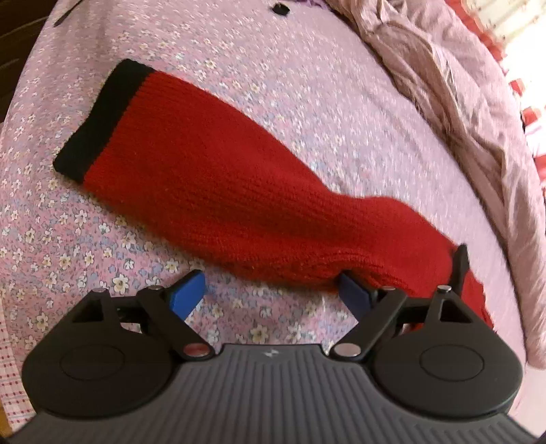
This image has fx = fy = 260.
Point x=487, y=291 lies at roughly 14 in from the camera.
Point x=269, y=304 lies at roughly 6 in from the camera.
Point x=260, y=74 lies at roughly 9 in from the camera.
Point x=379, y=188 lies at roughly 10 in from the camera.
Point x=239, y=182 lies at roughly 6 in from the camera.
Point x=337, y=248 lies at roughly 6 in from the camera.
